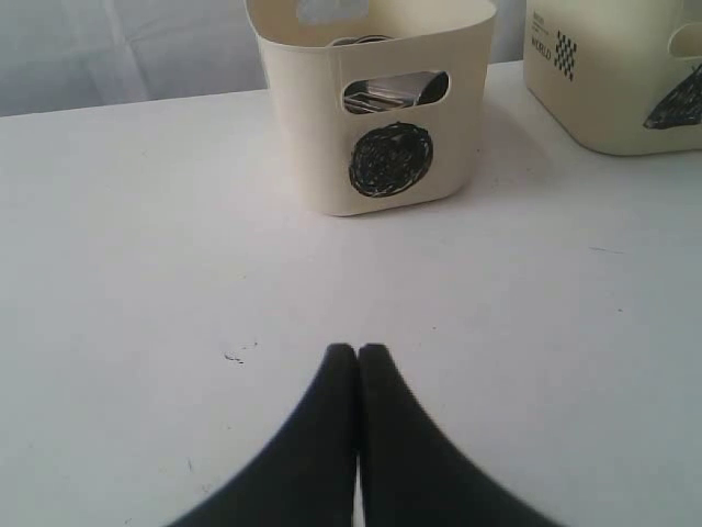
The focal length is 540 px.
Compare the depth of point x=200, y=214 and the circle bin at x=378, y=105. Which is farther? Reply in plain English.
=> Point x=200, y=214 is farther.
Which is the more distant of point x=314, y=192 and point x=606, y=264? Reply in plain English.
=> Point x=314, y=192.
Checking: how far is point x=318, y=481 from my camera right now? Reply in plain English.
=> The camera is 6.8 centimeters from point x=318, y=481.
Based on this photo, what's the distance between point x=666, y=206 and the circle bin at x=378, y=105? Reply in plain English.
=> Roughly 24.1 centimeters in a straight line.
